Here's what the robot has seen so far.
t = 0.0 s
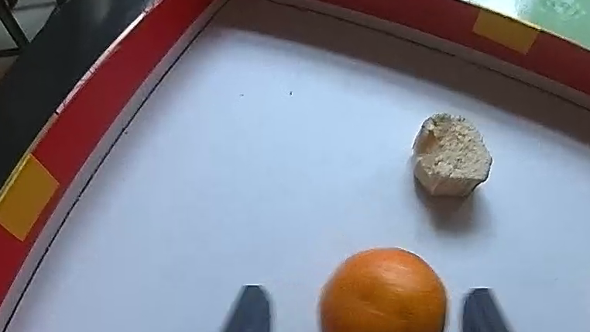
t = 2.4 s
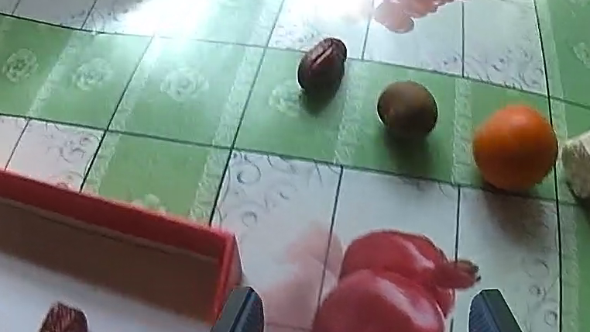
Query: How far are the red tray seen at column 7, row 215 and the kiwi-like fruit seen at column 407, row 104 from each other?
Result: 175 mm
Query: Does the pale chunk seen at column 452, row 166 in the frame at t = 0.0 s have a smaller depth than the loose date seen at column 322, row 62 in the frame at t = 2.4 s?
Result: Yep
